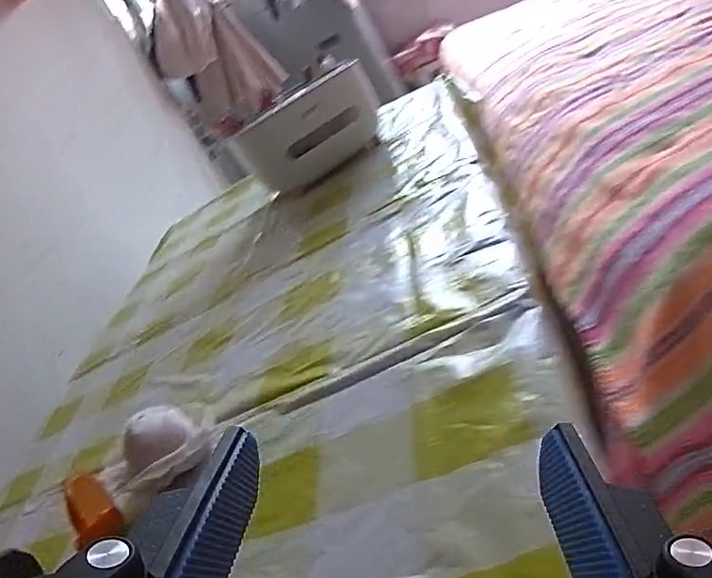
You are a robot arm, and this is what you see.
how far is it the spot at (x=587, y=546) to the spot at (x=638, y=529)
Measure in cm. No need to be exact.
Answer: 1 centimetre
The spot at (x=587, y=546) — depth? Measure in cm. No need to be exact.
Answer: 8 centimetres
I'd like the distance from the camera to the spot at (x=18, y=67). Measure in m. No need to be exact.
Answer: 1.04 metres
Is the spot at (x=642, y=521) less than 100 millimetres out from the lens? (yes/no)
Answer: yes
